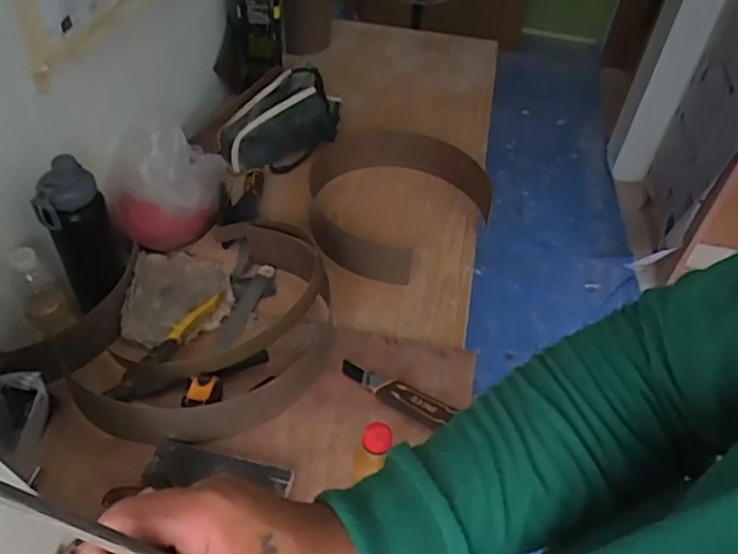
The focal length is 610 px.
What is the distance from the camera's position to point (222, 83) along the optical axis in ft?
4.43

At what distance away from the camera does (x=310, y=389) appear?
856 mm

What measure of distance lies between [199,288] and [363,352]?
0.29 metres

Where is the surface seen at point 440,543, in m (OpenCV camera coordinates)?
(0.035, 0.132, 0.305)

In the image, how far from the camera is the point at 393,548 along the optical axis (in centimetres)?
30.0

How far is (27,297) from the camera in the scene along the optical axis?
2.640ft

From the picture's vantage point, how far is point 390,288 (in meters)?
1.01

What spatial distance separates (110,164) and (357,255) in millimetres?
403

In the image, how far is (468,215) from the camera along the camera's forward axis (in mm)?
1173

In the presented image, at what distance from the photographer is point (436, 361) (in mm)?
897

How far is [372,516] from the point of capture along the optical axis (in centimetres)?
30.4

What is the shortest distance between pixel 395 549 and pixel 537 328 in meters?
1.49

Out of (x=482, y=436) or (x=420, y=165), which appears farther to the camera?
(x=420, y=165)

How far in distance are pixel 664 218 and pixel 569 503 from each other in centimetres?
169.4

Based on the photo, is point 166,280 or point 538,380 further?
point 166,280

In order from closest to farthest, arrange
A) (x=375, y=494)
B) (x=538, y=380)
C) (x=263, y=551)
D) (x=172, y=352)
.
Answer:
1. (x=263, y=551)
2. (x=375, y=494)
3. (x=538, y=380)
4. (x=172, y=352)

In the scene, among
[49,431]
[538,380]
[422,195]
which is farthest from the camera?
[422,195]

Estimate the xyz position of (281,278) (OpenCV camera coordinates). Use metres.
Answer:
(-0.145, 0.002, 1.023)

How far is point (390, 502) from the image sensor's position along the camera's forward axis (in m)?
0.31

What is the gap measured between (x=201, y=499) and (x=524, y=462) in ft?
0.55

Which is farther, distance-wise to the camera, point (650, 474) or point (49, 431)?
point (49, 431)

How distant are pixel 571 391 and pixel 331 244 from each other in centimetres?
69.6

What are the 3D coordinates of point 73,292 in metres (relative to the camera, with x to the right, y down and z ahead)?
(-0.431, 0.023, 0.896)
